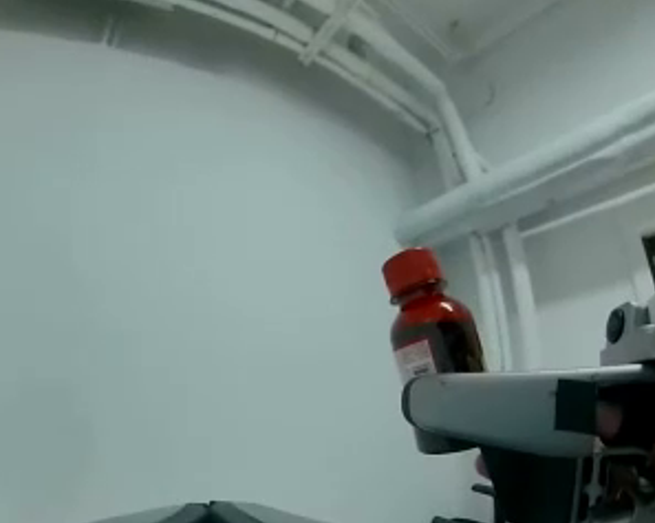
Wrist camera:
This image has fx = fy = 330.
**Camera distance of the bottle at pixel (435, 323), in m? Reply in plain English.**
The bottle at pixel (435, 323) is at a depth of 0.17 m.

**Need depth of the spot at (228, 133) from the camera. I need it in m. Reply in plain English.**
The spot at (228, 133) lies at roughly 1.54 m from the camera.

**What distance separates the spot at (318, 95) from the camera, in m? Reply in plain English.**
In this image, the depth of the spot at (318, 95) is roughly 2.26 m.

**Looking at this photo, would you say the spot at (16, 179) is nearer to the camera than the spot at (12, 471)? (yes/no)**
No.

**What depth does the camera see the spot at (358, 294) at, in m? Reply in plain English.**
The distance from the camera to the spot at (358, 294) is 1.72 m.

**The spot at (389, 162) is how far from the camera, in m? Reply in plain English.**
The spot at (389, 162) lies at roughly 2.53 m from the camera.

